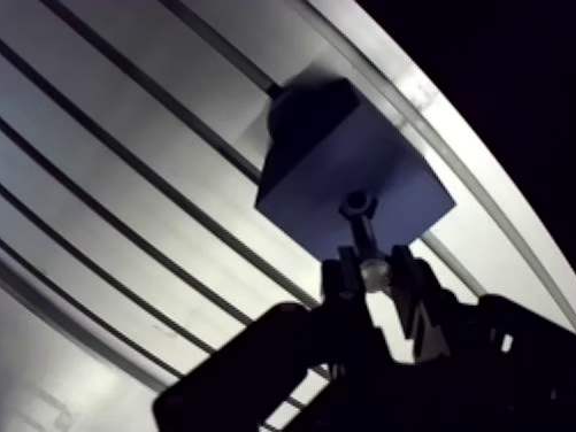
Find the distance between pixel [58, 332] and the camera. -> About 0.351 m
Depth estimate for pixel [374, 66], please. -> About 0.258 m
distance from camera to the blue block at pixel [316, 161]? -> About 0.208 m
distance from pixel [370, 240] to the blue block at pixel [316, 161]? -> About 0.049 m
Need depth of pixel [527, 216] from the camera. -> About 0.295 m
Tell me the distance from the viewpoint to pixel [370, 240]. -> About 0.184 m
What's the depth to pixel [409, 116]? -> About 0.271 m
